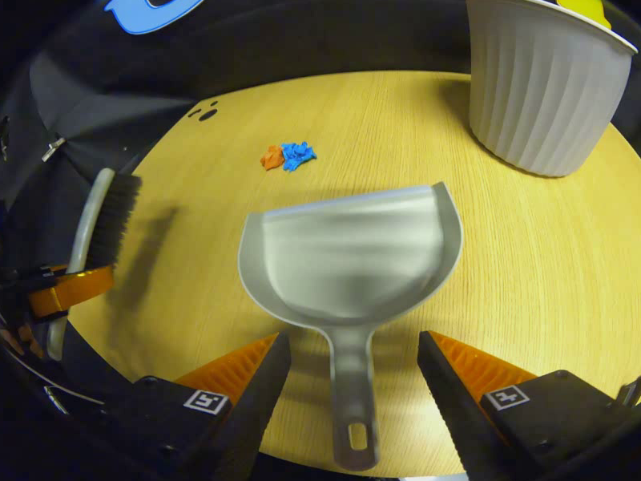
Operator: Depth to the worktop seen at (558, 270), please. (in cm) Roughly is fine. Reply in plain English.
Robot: Roughly 16 centimetres.
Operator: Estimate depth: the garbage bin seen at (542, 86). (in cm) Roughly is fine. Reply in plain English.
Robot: The depth is 12 centimetres.
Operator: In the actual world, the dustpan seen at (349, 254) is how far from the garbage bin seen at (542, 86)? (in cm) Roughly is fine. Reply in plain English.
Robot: About 26 centimetres apart.
